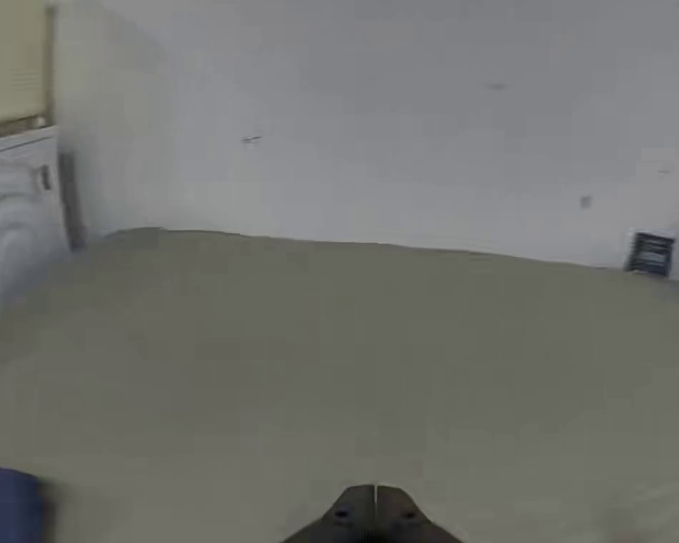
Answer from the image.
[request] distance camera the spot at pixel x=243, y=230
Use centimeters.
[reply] 119.0 centimeters
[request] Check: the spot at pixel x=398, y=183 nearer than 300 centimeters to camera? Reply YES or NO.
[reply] YES
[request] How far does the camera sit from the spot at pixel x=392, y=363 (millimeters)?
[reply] 566 millimeters
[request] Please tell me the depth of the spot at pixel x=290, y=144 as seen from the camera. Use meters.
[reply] 1.090 meters
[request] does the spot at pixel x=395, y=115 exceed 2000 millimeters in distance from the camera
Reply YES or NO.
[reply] NO
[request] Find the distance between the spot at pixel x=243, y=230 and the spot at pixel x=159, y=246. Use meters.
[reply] 0.296 meters
